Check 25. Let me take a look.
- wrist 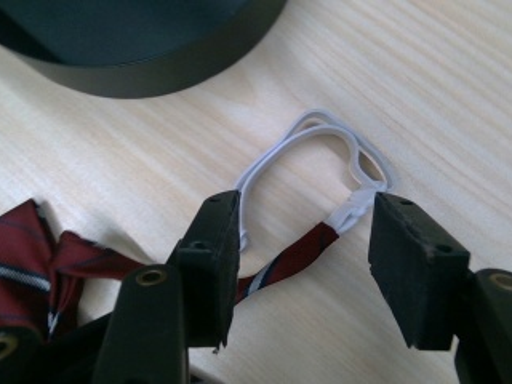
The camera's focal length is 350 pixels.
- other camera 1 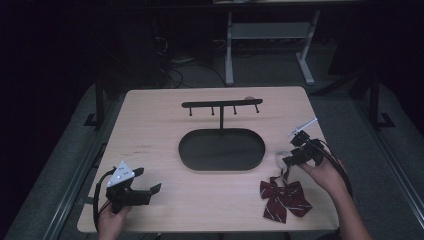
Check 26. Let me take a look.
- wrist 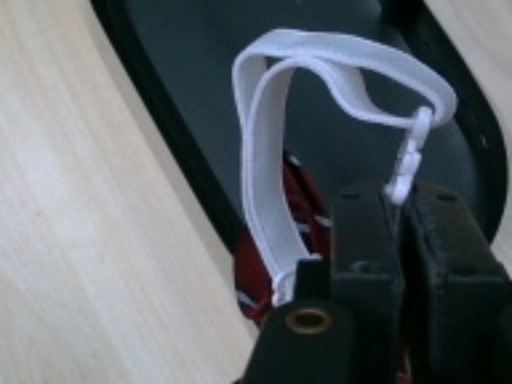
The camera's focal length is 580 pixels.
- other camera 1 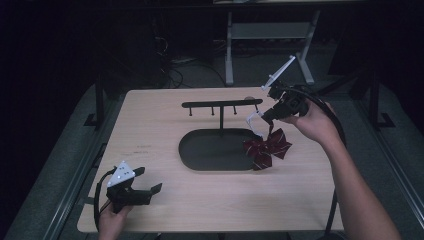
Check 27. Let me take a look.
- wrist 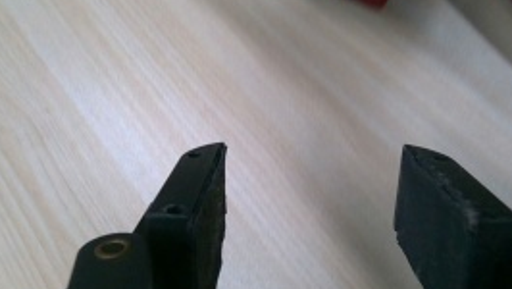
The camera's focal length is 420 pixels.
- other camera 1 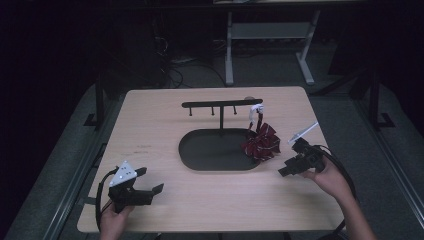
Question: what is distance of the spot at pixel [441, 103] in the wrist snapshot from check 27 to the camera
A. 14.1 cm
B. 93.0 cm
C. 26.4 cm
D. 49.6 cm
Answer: A.

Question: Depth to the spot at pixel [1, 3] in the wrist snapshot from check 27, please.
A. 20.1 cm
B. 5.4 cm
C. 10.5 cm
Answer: A.

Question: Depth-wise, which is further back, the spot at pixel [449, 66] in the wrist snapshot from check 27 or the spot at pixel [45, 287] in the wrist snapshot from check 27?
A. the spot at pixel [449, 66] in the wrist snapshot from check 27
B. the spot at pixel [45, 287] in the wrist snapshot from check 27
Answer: B.

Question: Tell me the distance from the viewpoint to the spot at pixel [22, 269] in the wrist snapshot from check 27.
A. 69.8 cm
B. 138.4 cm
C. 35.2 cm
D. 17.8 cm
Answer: D.

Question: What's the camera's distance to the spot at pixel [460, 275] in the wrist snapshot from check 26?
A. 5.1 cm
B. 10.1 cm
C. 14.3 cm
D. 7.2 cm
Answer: D.

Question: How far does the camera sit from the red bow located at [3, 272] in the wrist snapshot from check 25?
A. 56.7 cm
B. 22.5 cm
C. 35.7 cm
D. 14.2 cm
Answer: D.

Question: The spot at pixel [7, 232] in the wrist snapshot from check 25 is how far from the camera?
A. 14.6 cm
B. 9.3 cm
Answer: A.

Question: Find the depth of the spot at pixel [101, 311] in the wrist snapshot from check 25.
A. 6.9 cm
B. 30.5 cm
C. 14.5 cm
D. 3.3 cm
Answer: C.

